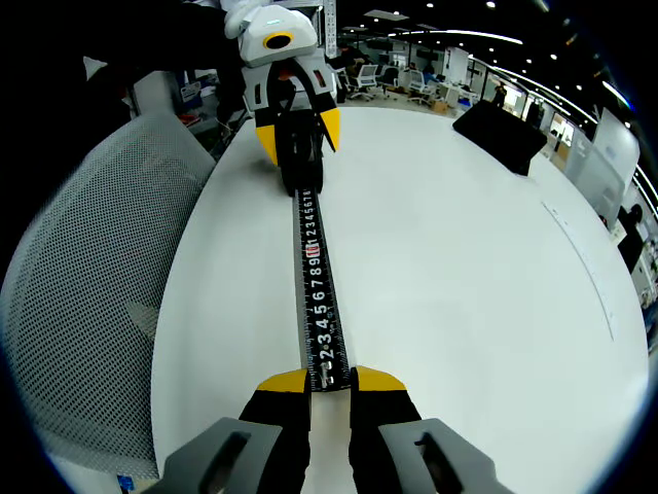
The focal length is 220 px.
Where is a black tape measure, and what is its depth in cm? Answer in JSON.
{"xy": [327, 364], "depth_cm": 11.7}
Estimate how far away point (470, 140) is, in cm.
36.5
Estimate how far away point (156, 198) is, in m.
0.201
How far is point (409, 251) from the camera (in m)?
0.182
